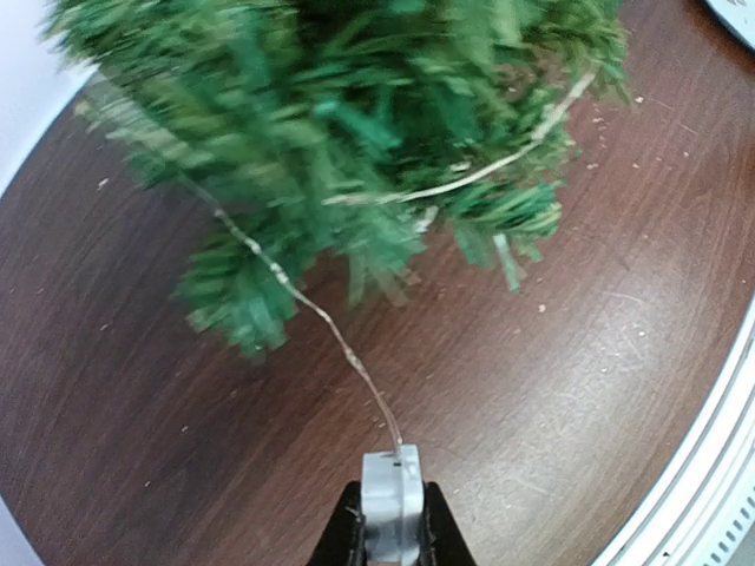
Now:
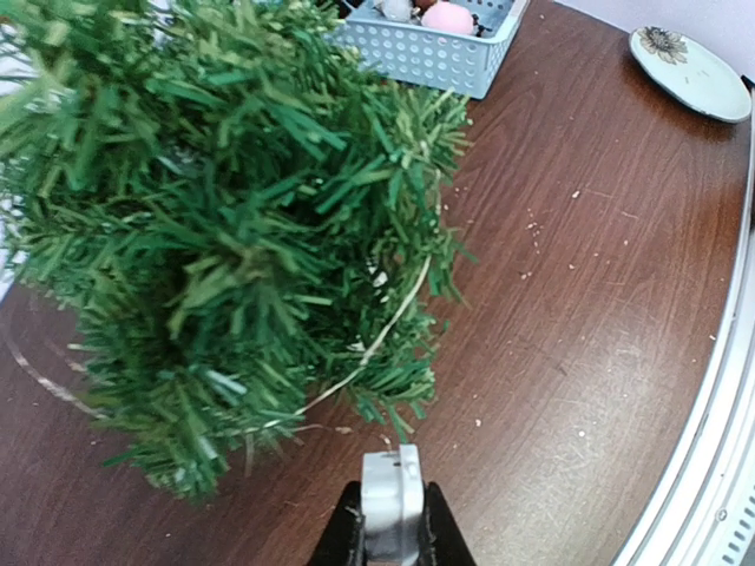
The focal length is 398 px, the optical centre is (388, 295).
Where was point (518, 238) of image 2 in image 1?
[584, 129]
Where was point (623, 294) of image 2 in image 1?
[683, 202]
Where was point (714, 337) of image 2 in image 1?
out of view
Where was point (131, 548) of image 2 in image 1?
[141, 446]
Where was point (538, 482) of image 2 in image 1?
[597, 380]
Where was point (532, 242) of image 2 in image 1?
[598, 135]
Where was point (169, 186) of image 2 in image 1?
moved
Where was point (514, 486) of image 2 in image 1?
[574, 381]
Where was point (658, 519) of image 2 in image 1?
[704, 436]
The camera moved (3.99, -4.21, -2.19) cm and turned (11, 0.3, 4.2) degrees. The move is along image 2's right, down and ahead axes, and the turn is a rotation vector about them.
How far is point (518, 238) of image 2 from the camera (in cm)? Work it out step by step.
In image 1: (584, 129)
Lens distortion: too large to triangulate
Depth: about 32.2 cm
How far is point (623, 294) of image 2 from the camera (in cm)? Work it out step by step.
In image 1: (683, 202)
Lens distortion: too large to triangulate
Depth: about 29.5 cm
